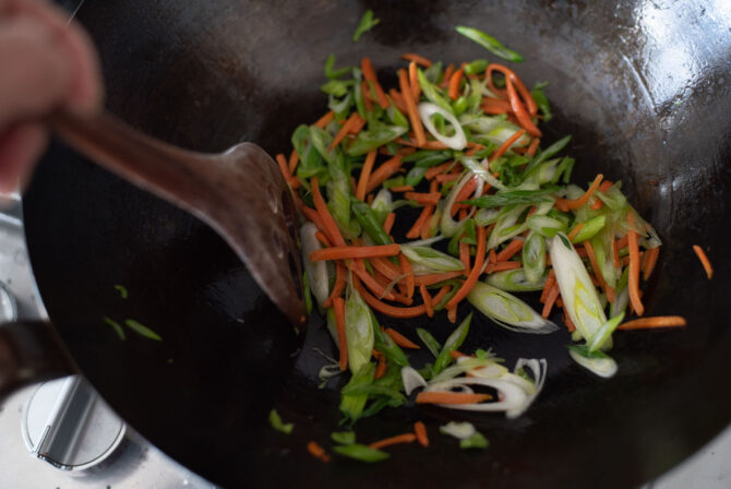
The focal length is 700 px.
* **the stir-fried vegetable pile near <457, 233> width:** 177 mm.
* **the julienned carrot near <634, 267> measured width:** 4 mm.
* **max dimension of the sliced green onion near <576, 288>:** 58 mm.
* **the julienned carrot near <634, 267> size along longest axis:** 50 mm.
